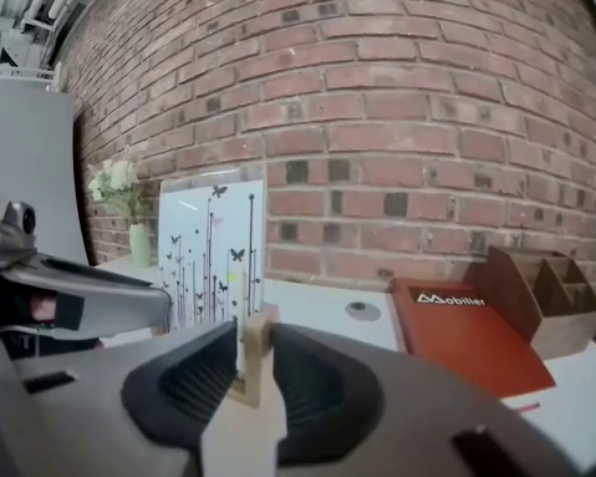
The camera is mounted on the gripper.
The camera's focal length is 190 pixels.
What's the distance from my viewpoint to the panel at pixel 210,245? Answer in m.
It's about 0.108 m away.
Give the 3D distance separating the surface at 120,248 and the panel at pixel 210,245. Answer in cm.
About 76.2 cm.
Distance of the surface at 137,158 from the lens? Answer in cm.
41.4 cm from the camera.
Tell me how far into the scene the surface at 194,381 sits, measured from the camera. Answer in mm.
Its depth is about 63 mm.
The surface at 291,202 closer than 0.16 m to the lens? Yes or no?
no
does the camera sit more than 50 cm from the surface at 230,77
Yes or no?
no
